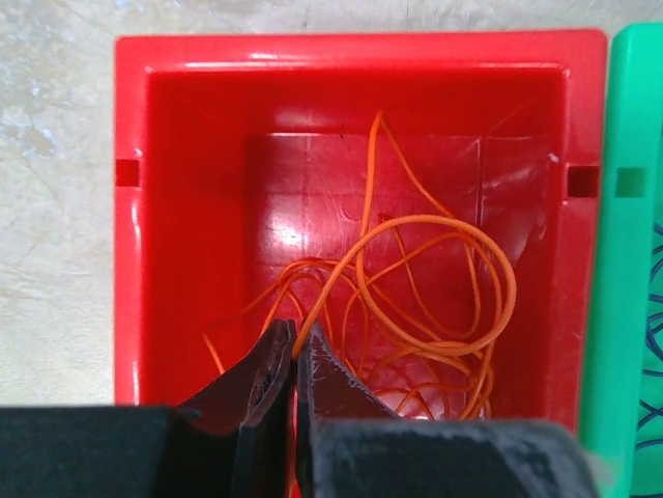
> which of the spot at 281,205 and the spot at 515,200 does the camera see from farther away
The spot at 281,205
> Range to the spot at 386,267?
Approx. 18.4 cm
> Now find how far the spot at 386,267 is from the spot at 281,205.
Approx. 5.1 cm
> How far off is the spot at 190,209 from the spot at 466,331?
Approx. 11.8 cm
> Distance from the spot at 178,317 to the spot at 515,200?
Approx. 10.9 cm
